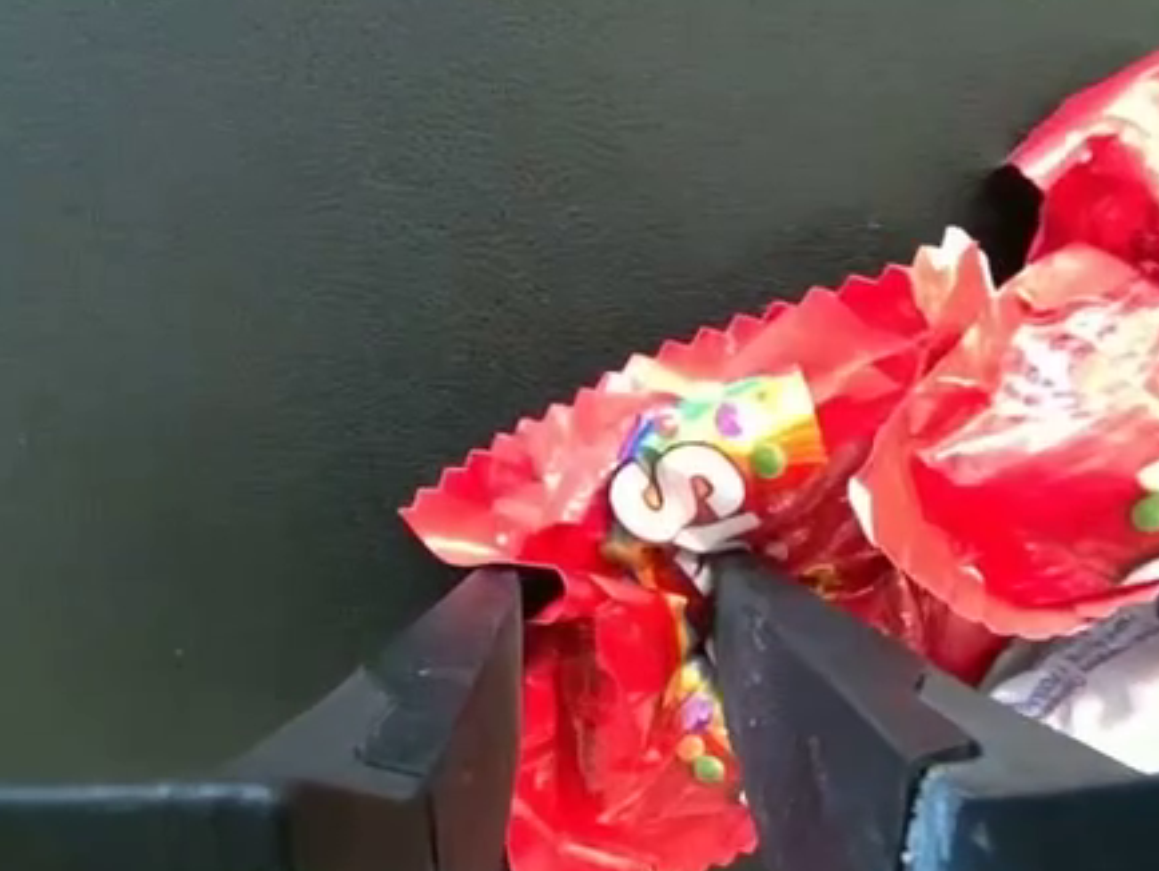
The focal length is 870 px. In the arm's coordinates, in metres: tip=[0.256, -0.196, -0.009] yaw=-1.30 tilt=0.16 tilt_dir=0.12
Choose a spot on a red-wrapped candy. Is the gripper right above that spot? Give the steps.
Red-wrapped candy: pixel (612, 666)
Going straight down, the gripper lands at: (632, 592)
Gap right in the image ≈ -0.003 m
Gap up in the image ≈ -0.004 m
Image right, in the arm's axes = (cos(yaw), sin(yaw)) = (cos(-1.30), sin(-1.30)) = (0.267, -0.964)
Image up, in the arm's axes = (-sin(yaw), cos(yaw)) = (0.964, 0.267)
Move = gap right × image right + gap up × image up = -0.003 × (0.267, -0.964) + (-0.004) × (0.964, 0.267) = (-0.005, 0.002) m
New position = tip + move = (0.256, -0.196) + (-0.005, 0.002) = (0.251, -0.194) m
Distance to move = √((-0.005)² + 0.002²) = 0.005 m
Lined up (within 0.02 m)? 0.005 < 0.02, so yes
